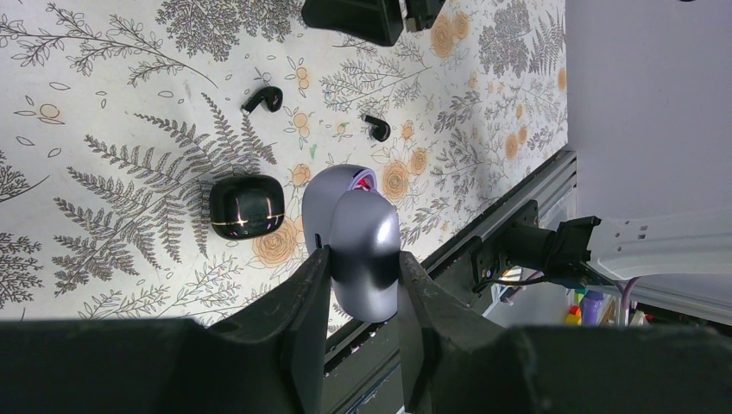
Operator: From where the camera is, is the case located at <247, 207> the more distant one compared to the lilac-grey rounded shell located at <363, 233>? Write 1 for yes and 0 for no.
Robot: 1
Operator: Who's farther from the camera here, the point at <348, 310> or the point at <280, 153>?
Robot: The point at <280, 153>.
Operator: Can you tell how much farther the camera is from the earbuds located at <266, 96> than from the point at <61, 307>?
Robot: About 2.4 inches.
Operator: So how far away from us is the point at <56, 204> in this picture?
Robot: About 7.9 inches.
